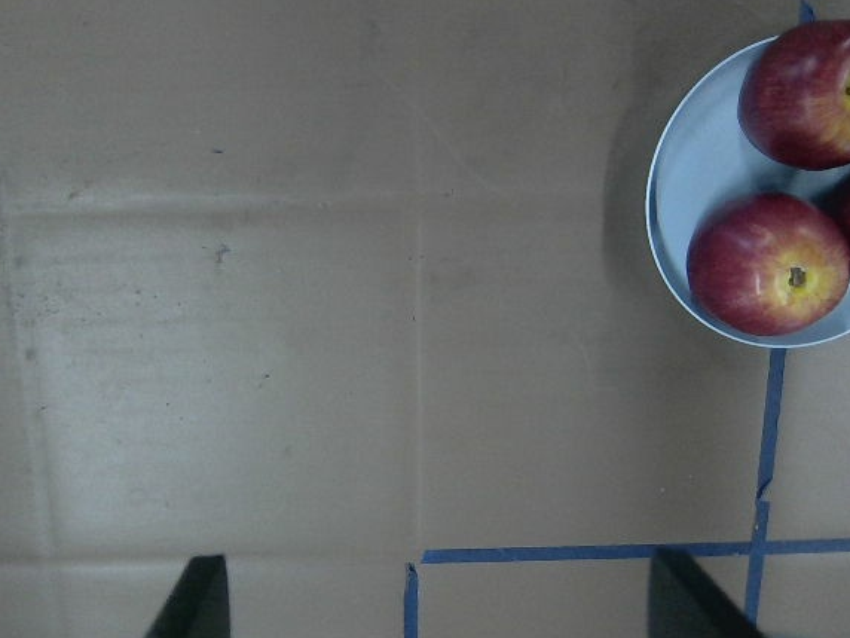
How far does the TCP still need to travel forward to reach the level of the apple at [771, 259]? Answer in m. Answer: The apple at [771, 259] is 0.213 m ahead.
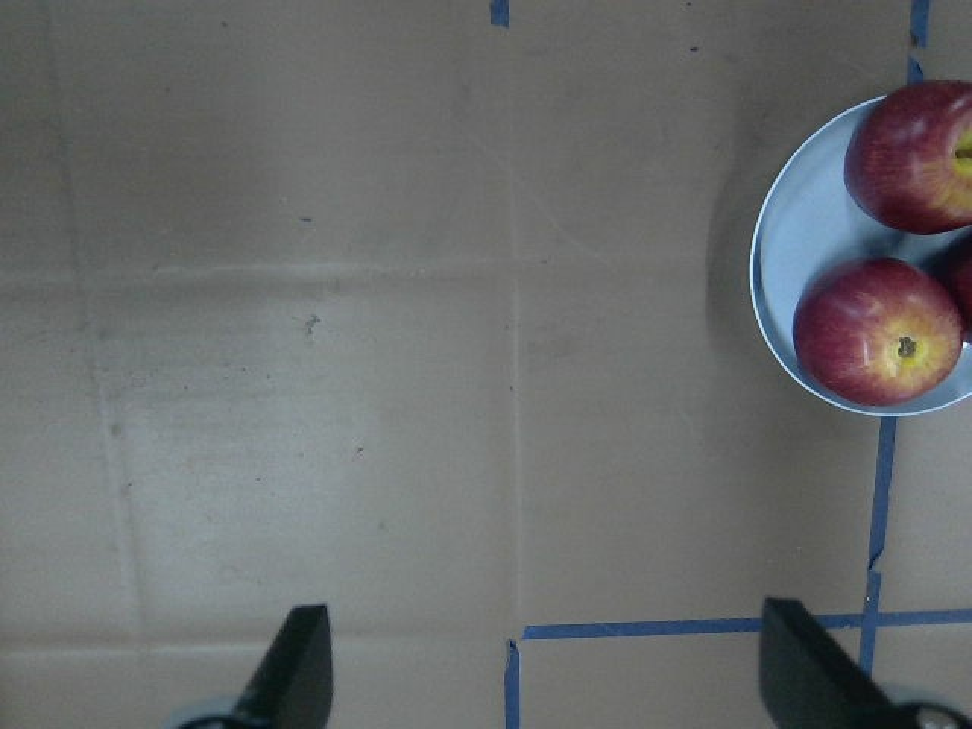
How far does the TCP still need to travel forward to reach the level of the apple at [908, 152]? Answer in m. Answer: The apple at [908, 152] is 0.201 m ahead.
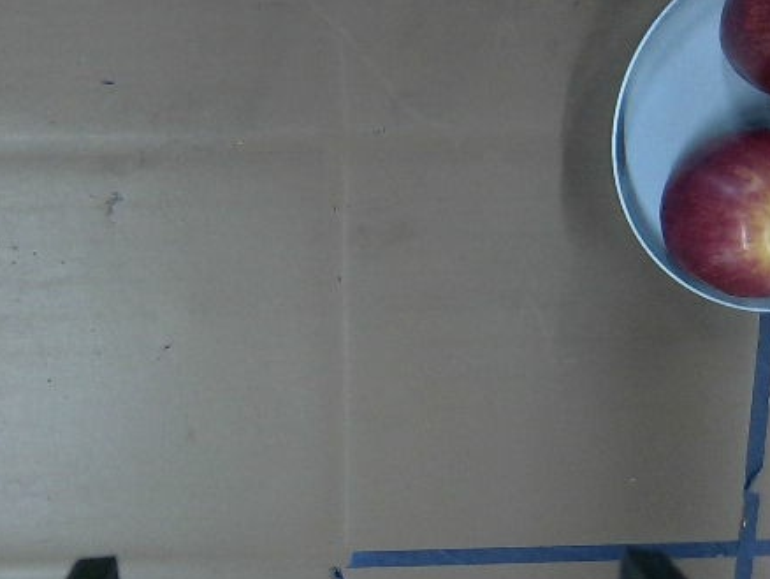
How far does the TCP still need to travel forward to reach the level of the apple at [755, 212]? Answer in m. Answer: The apple at [755, 212] is 0.217 m ahead.
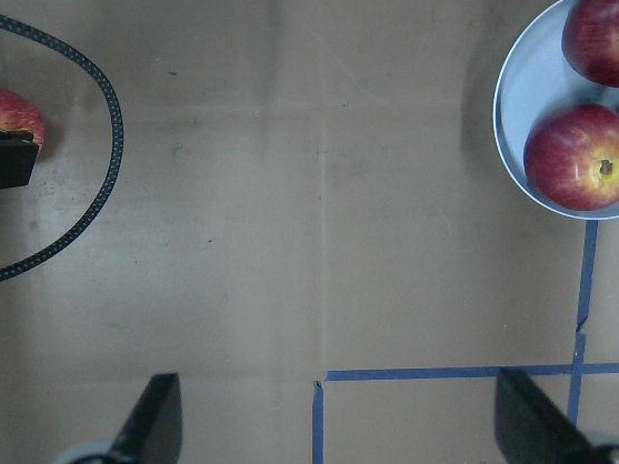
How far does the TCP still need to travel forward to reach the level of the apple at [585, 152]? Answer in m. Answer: The apple at [585, 152] is 0.215 m ahead.
